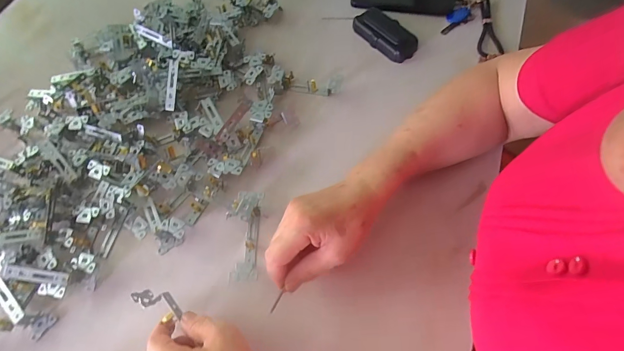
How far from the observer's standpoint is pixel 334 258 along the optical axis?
1.074ft

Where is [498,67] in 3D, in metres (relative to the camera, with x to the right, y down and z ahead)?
(0.215, -0.124, 0.383)

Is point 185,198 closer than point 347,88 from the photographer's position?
Yes

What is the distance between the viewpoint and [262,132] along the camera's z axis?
46.7cm

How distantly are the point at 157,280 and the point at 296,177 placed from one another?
0.700 ft

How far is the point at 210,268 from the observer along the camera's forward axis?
1.332 feet

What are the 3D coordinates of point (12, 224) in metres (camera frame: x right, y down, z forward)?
(-0.384, 0.063, 0.425)

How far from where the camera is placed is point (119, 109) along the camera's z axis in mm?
457

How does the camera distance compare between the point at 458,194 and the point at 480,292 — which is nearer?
the point at 480,292

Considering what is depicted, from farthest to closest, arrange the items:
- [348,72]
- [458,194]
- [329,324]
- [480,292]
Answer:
1. [348,72]
2. [458,194]
3. [329,324]
4. [480,292]

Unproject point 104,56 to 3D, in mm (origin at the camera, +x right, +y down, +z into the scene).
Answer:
(-341, -196, 547)

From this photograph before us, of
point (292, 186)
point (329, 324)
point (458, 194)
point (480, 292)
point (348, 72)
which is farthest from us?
point (348, 72)

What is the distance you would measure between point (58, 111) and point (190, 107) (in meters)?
0.198

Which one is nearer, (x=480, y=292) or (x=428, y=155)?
(x=480, y=292)

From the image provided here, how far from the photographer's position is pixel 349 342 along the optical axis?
1.176ft

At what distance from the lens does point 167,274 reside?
1.323ft

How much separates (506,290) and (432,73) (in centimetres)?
35.0

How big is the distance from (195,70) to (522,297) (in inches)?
18.25

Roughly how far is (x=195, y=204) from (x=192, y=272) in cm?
8.3

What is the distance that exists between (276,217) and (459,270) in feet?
0.731

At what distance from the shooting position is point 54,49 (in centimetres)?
61.2

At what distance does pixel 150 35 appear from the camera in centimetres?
51.4

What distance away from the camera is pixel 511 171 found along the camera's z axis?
0.984 ft
